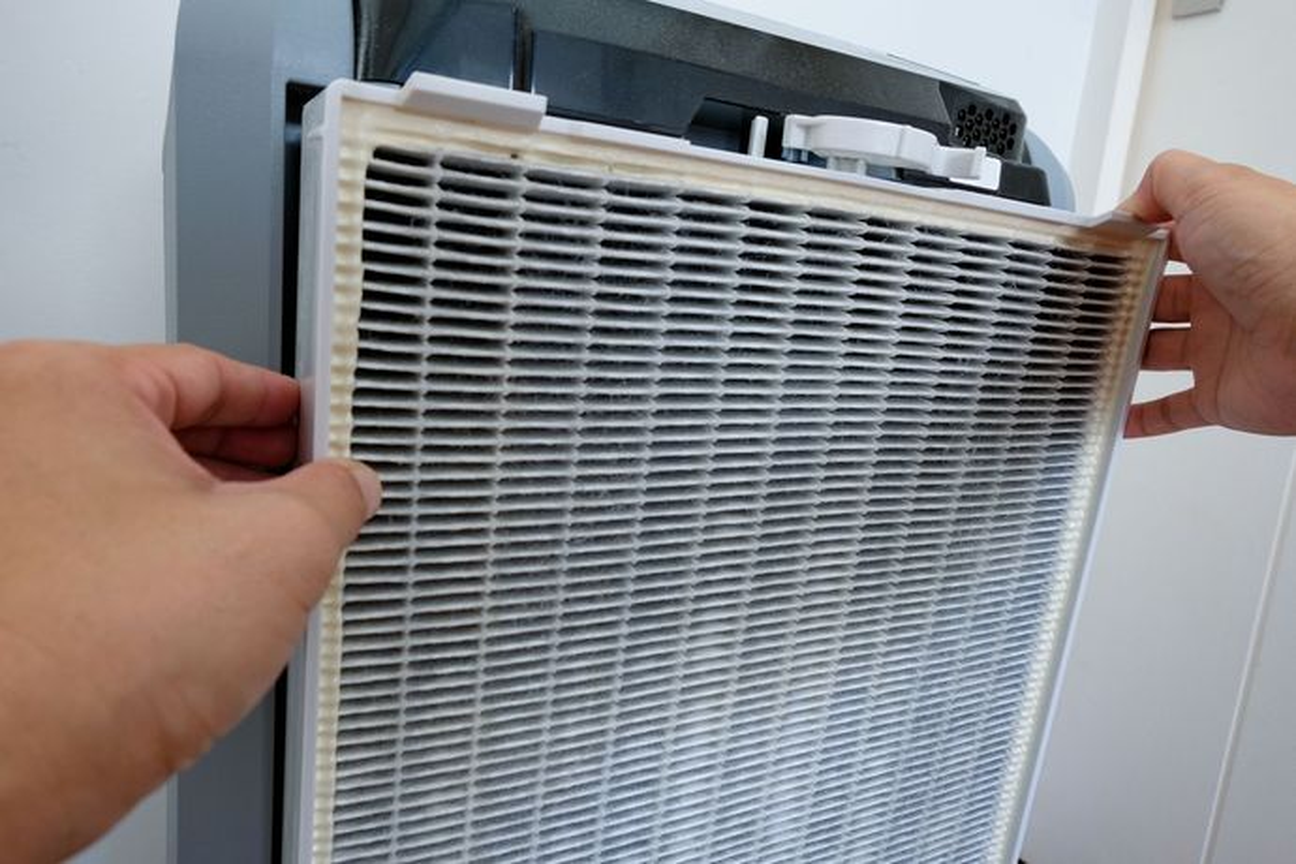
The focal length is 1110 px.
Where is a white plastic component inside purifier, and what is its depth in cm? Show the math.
Position in the image: (887, 149)
Edge pixels: (784, 128), (998, 169)
Size in the image = √((998 − 784)² + (169 − 128)²) = 218 px
Actual size ≈ 9.5 cm
Distance = focal length × actual size / size in the image = 1110 × 9.5 / 218 = 48.4 cm
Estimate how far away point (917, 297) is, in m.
0.487
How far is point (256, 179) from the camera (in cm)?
43.5
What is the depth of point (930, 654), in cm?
56.5
